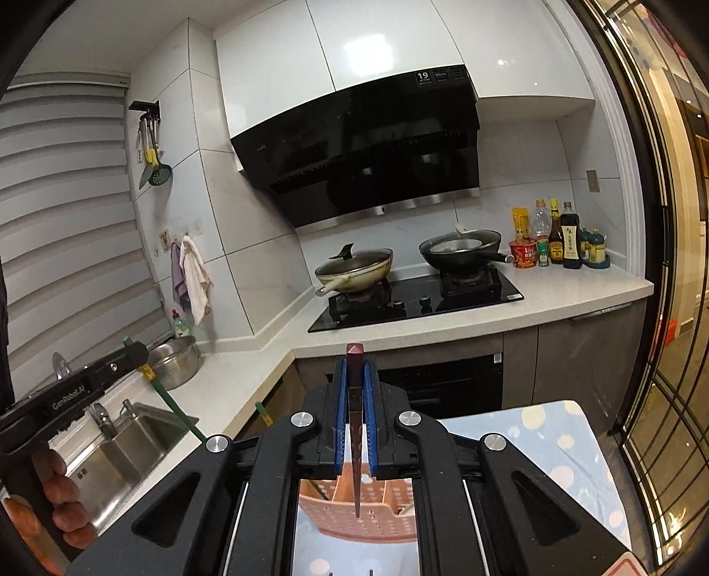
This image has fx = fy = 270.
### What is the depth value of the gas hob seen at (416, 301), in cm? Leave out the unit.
97.6

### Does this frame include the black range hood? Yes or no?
yes

